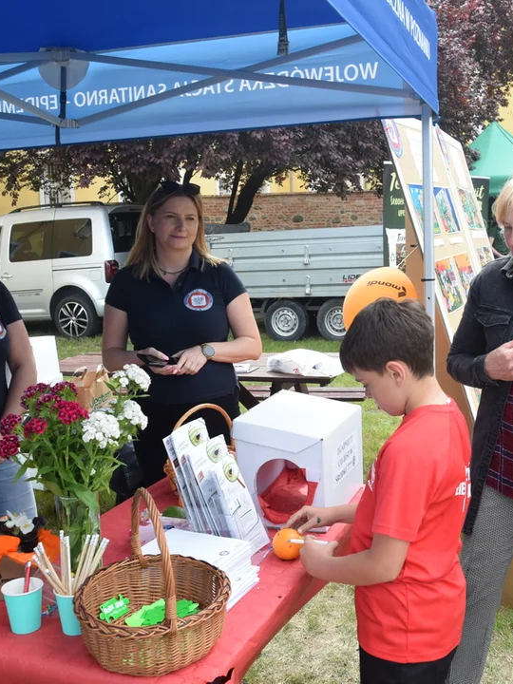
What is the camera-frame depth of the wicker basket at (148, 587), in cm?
132.4
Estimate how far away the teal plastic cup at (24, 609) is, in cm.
146.2
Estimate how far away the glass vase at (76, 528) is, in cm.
156.1
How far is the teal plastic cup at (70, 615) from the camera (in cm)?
143.8
